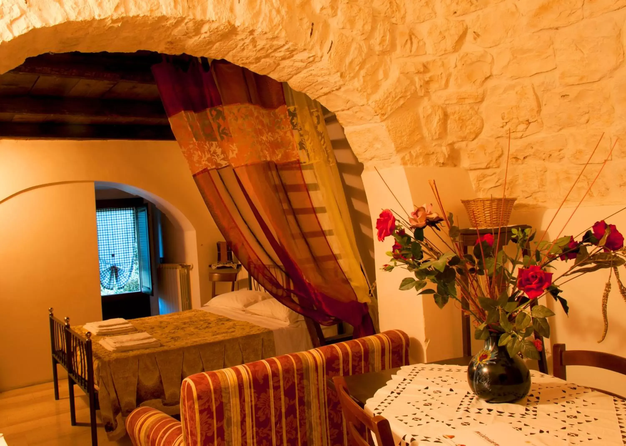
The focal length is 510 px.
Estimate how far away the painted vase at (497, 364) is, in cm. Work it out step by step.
Edge pixels: (496, 333), (496, 403)
Real span ≈ 21.5 cm
Span in pixels = 403 − 333 = 70 px
Distance = focal length × real span / span in pixels = 510 × 21.5 / 70 = 156.6 cm
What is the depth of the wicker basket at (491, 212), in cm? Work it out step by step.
Edge pixels: (461, 201), (516, 198)
Real span ≈ 23.8 cm
Span in pixels = √((516 − 461)² + (201 − 198)²) = 55 px
Distance = focal length × real span / span in pixels = 510 × 23.8 / 55 = 220.7 cm
